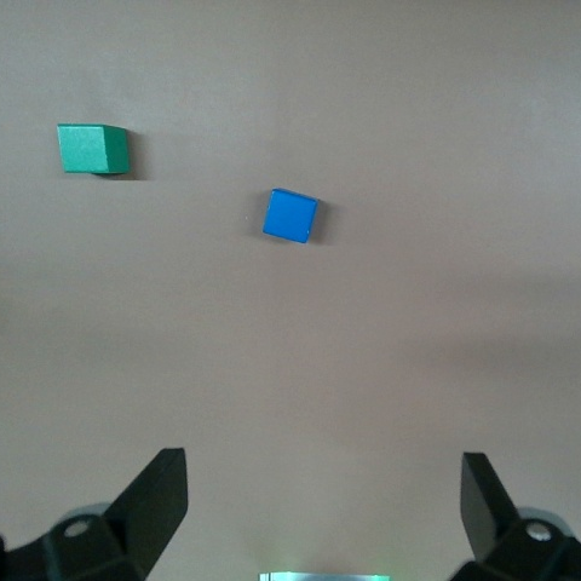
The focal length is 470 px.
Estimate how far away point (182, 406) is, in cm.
60.3
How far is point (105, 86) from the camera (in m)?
0.517
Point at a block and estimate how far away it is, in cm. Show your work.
Position in the image: (92, 148)
Opposite edges: (93, 125), (93, 173)
Apparent size = 173 - 125 = 48 px
Physical size: about 4.9 cm
Distance from the camera = focal length * physical size / apparent size = 470 * 4.9 / 48 = 48.0 cm
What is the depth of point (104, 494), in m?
0.626
